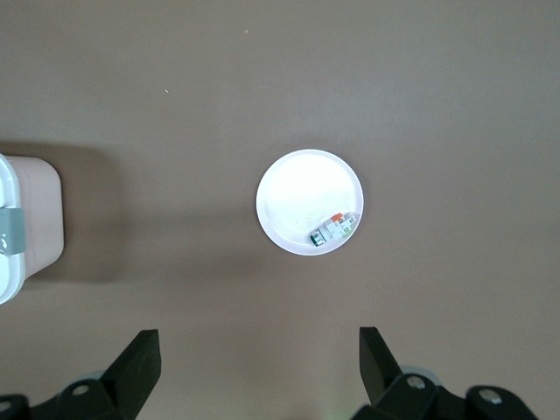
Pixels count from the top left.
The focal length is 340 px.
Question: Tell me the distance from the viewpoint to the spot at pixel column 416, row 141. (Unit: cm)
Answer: Approximately 58.0 centimetres.

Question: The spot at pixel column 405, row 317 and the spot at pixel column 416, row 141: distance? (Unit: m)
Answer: Somewhere around 0.323 metres.

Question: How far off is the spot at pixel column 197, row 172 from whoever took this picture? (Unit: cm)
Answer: About 59.9 centimetres.

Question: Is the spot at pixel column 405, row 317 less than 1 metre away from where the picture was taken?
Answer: yes

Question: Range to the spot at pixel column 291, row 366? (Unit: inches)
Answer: About 25.7 inches.

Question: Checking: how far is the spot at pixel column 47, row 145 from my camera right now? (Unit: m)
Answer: The camera is 0.597 metres from the spot at pixel column 47, row 145.

